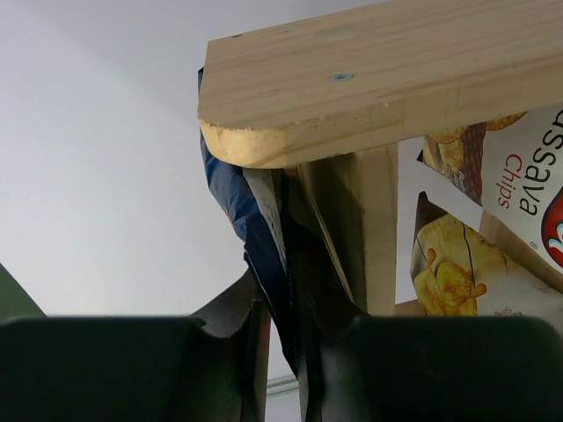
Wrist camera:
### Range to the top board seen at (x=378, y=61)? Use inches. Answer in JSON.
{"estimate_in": 6}

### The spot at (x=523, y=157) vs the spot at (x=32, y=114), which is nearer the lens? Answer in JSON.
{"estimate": "spot at (x=523, y=157)"}

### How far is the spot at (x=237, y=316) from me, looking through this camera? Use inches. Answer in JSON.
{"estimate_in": 3}

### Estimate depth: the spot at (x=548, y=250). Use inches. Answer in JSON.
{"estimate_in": 9}

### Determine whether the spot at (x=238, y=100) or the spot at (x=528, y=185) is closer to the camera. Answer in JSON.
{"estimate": "spot at (x=238, y=100)"}

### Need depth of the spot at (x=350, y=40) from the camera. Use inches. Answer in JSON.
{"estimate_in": 7}

